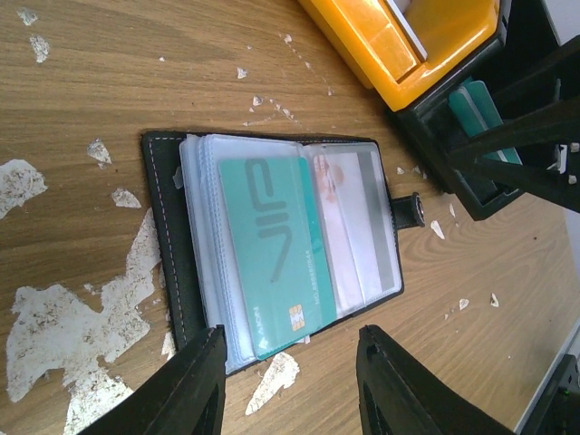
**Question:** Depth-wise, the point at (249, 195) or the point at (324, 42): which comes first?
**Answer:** The point at (249, 195).

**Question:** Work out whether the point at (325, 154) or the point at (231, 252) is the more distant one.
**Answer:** The point at (325, 154).

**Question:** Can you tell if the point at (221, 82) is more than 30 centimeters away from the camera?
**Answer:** No.

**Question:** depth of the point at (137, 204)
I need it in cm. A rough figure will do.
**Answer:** 14 centimeters.

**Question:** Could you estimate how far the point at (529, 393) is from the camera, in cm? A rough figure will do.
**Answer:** 37 centimeters.

